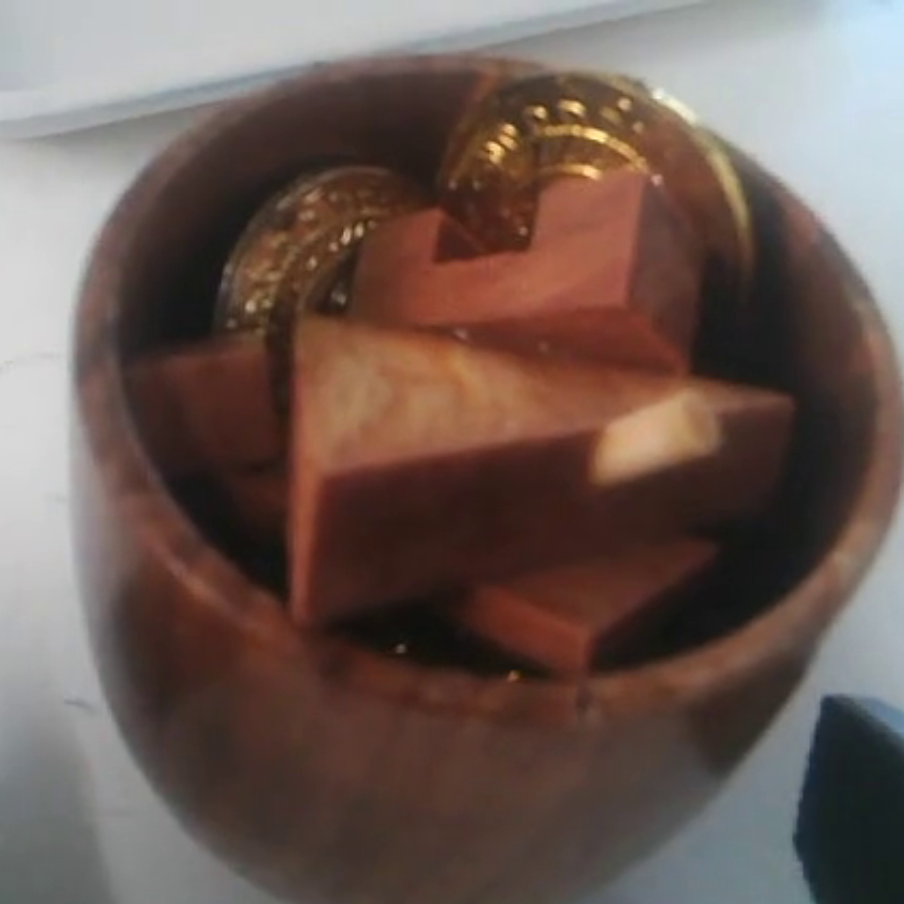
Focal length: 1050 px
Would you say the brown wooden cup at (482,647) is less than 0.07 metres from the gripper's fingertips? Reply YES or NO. YES.
